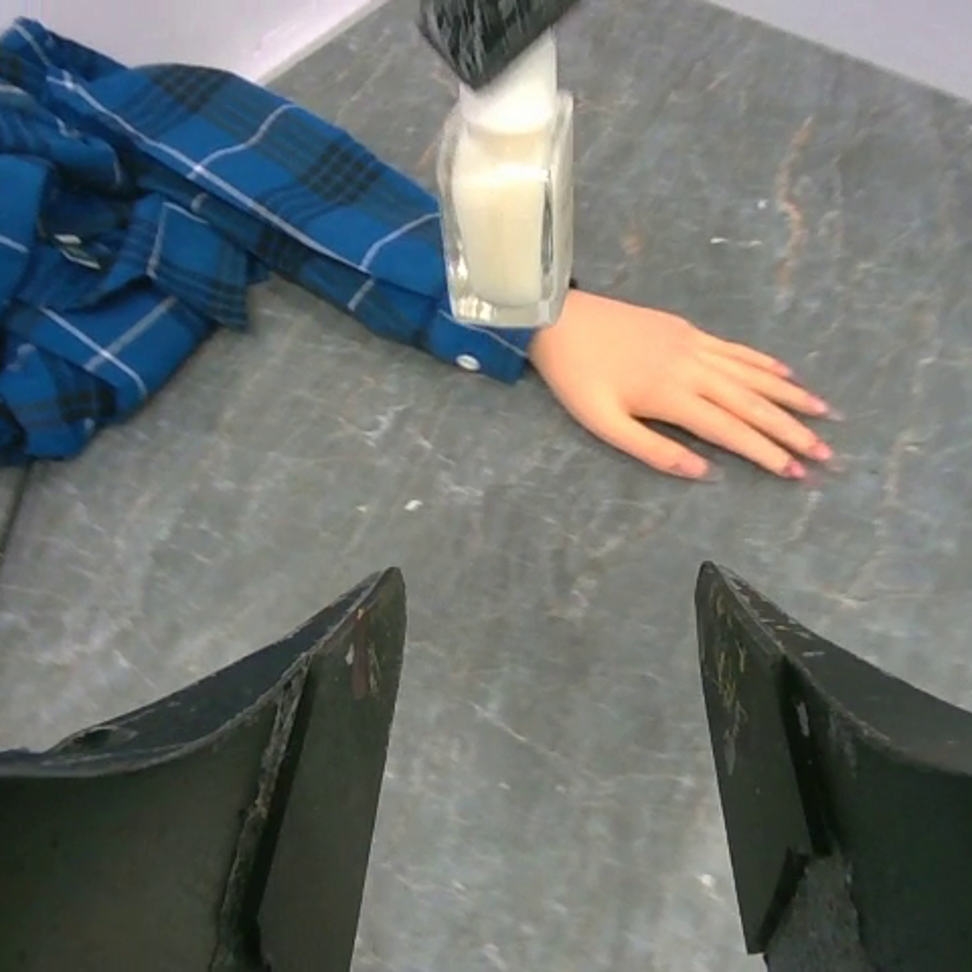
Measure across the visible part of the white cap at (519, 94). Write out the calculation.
Real span: about 1.6 cm
Endpoints: (475, 124), (556, 71)
Apparent span = sqrt((556 - 475)^2 + (124 - 71)^2) = 97 px
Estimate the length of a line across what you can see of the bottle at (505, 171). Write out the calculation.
Real span: about 4.5 cm
Endpoints: (505, 69), (505, 327)
Apparent span = 327 - 69 = 258 px
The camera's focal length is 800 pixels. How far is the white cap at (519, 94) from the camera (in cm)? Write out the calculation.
Depth = focal length * real span / apparent span = 800 * 1.6 / 97 = 13.2 cm
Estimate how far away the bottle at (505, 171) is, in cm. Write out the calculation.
Depth = focal length * real span / apparent span = 800 * 4.5 / 258 = 14.0 cm
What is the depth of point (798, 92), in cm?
59.7
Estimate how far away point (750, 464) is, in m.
0.44
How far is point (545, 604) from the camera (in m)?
0.40
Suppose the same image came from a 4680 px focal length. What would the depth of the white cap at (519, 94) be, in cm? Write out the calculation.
Depth = focal length * real span / apparent span = 4680 * 1.6 / 97 = 77.2 cm
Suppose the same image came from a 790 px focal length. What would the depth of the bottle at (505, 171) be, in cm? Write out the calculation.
Depth = focal length * real span / apparent span = 790 * 4.5 / 258 = 13.8 cm
